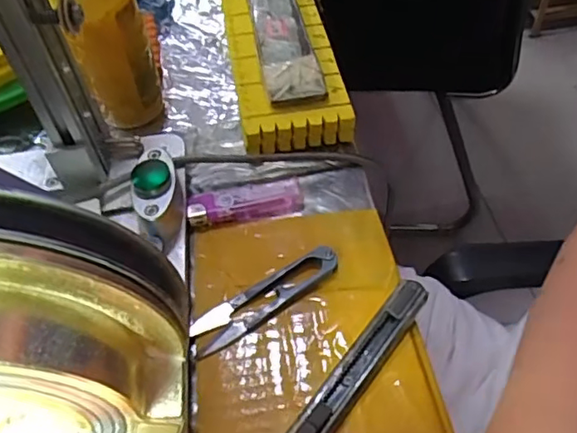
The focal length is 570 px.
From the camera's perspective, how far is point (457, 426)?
38.7cm

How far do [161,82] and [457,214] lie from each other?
3.119 feet

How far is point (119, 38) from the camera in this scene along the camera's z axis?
38.7cm

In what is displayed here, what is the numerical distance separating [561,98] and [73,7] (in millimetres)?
1495

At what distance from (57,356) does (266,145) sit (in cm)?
28.2

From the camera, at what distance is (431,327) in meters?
0.441

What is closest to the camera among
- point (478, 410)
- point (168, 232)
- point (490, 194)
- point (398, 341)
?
point (398, 341)

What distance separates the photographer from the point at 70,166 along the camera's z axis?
36.0 centimetres

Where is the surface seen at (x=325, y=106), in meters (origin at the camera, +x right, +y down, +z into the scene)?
(0.028, -0.081, 0.418)

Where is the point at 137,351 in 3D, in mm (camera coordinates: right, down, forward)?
(-46, 41, 179)

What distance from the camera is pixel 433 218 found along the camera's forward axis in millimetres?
1300

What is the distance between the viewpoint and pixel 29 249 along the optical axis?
5.42 inches

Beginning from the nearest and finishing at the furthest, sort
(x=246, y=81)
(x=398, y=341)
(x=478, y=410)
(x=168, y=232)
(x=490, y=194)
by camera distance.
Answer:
(x=398, y=341) → (x=168, y=232) → (x=478, y=410) → (x=246, y=81) → (x=490, y=194)

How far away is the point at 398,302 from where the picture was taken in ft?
1.066

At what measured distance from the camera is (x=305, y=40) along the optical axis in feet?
1.499

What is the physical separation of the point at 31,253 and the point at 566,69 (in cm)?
164.9

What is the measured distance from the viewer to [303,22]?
48.1cm

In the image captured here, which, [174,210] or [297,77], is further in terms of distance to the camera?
[297,77]

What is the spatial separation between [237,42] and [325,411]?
0.308 meters

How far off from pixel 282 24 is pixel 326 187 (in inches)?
6.22

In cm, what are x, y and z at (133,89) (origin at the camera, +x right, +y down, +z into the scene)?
(-11.4, -9.4, 42.0)

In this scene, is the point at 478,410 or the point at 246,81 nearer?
the point at 478,410

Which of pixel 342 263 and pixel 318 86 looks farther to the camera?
pixel 318 86
